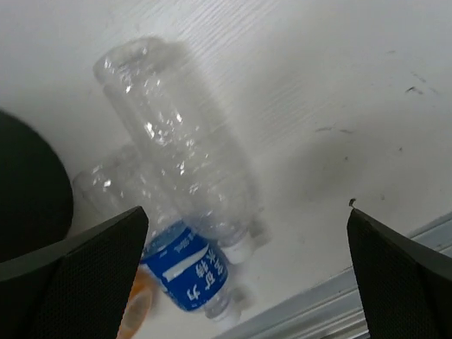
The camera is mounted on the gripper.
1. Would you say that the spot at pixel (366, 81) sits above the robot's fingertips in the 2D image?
yes
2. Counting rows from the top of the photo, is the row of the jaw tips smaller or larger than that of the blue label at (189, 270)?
smaller
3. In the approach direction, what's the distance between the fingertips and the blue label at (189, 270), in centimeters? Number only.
4.5
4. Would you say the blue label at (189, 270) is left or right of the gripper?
left
